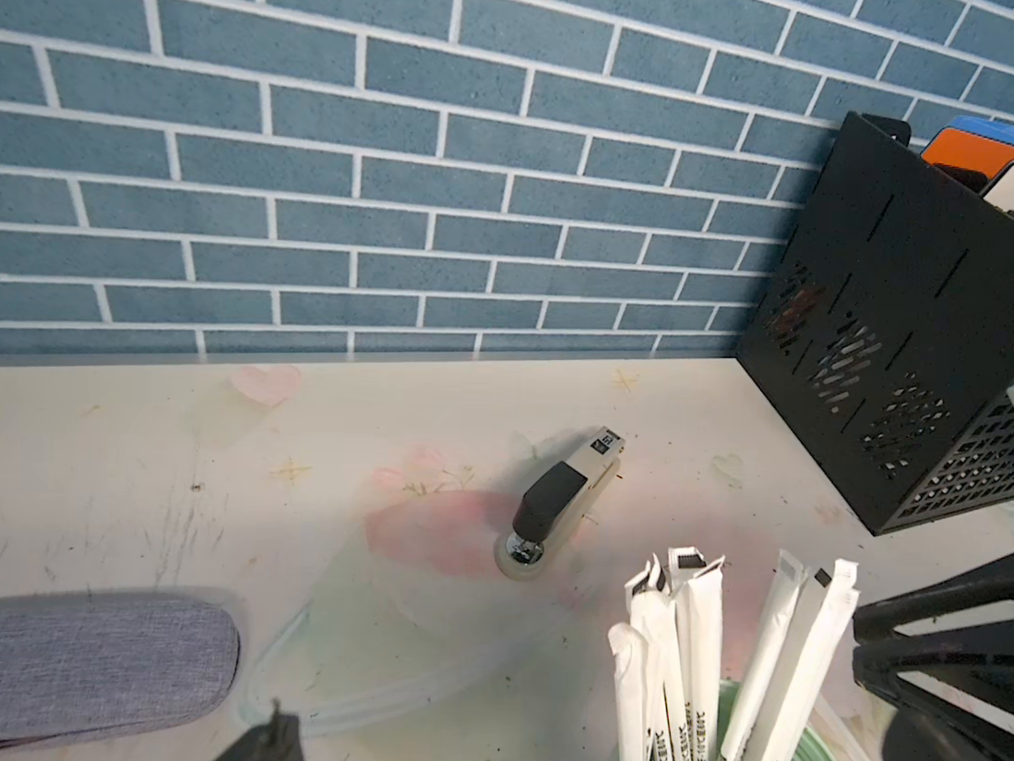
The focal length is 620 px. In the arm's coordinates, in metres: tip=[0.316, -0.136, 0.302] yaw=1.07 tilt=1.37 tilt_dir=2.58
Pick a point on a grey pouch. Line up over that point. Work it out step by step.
Grey pouch: at (41, 670)
Where the gripper would land: below the image
Error right in the image ~ -0.204 m
Error up in the image ~ 0.113 m
Image right, in the arm's axes = (cos(yaw), sin(yaw)) = (cos(1.07), sin(1.07)) = (0.480, 0.877)
Image up, in the arm's axes = (-sin(yaw), cos(yaw)) = (-0.877, 0.480)
Move = error right * image right + error up * image up = -0.204 * (0.480, 0.877) + 0.113 * (-0.877, 0.480) = (-0.197, -0.125) m
New position = tip + move = (0.316, -0.136) + (-0.197, -0.125) = (0.119, -0.261) m
Length of the move = sqrt((-0.197)**2 + (-0.125)**2) = 0.233 m
Lined up to begin with (within 0.02 m)? 0.233 >= 0.02, so no
